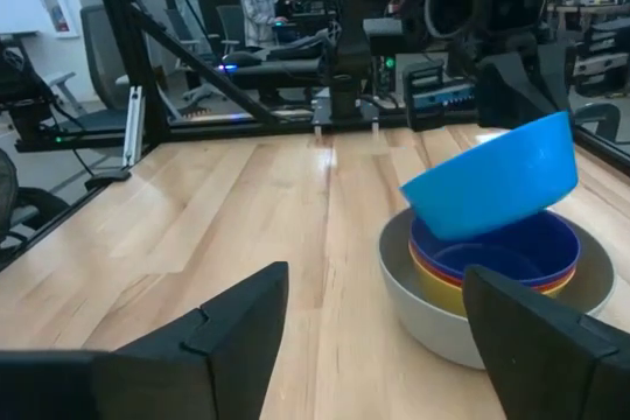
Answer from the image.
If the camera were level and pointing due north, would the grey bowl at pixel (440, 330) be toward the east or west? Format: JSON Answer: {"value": "east"}
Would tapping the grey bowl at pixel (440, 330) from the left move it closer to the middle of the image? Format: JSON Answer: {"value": "no"}
